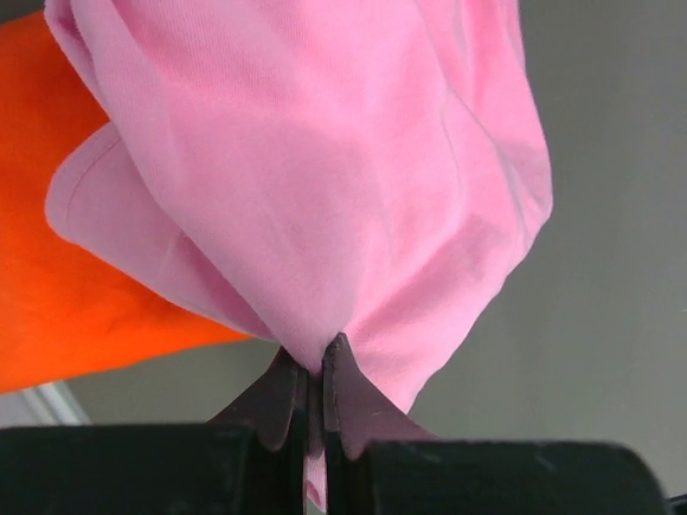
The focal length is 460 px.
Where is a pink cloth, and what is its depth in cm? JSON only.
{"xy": [312, 171], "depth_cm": 13.9}
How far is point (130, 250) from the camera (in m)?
0.154
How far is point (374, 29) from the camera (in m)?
0.153
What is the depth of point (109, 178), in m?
0.150
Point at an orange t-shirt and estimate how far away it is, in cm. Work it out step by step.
Position in the image: (27, 310)
Endpoints: (10, 23), (89, 370)
Span in pixels = √((89 − 10)² + (370 − 23)²) = 356 px
Actual span ≈ 18.3 cm
Depth = focal length × actual span / span in pixels = 460 × 18.3 / 356 = 23.6 cm
